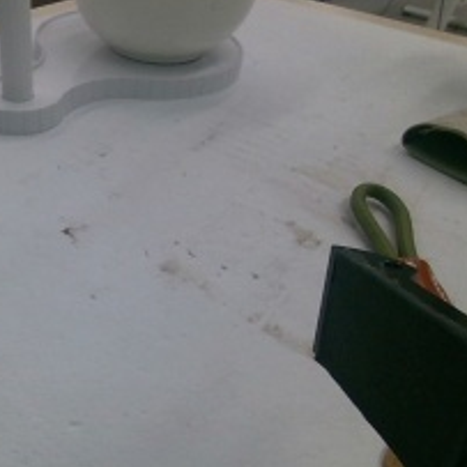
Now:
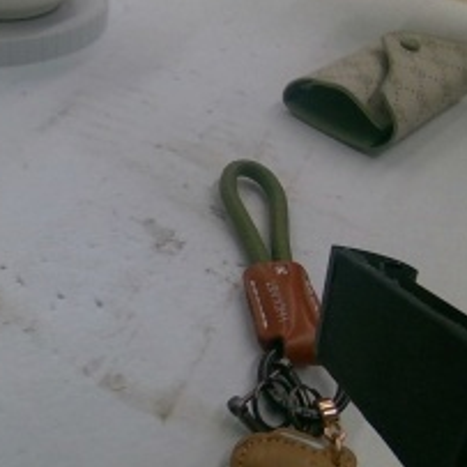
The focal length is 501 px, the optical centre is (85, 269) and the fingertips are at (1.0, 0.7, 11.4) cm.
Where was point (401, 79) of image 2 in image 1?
out of view
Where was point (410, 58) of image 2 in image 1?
out of view
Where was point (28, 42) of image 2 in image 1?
[179, 82]
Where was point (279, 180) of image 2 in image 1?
[403, 202]
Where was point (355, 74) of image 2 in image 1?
out of view
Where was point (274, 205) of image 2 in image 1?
[399, 221]
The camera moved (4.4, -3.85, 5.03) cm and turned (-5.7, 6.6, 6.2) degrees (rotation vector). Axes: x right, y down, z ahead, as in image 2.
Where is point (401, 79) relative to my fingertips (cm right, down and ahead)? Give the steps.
Same point in image 1: out of view, so can't triangulate
Estimated depth ≈ 24.7 cm
Right of the camera ≈ 15.8 cm
Down from the camera ≈ -9.5 cm
Offset = (right, down, depth) - fingertips = (15.8, -9.5, 24.7) - (1.0, 0.7, 11.4) = (14.8, -10.2, 13.3) cm
Between the fingers? no
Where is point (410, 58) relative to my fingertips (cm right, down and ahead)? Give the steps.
Same point in image 1: out of view, so can't triangulate
Estimated depth ≈ 26.3 cm
Right of the camera ≈ 17.3 cm
Down from the camera ≈ -11.2 cm
Offset = (right, down, depth) - fingertips = (17.3, -11.2, 26.3) - (1.0, 0.7, 11.4) = (16.3, -11.9, 14.9) cm
Between the fingers? no
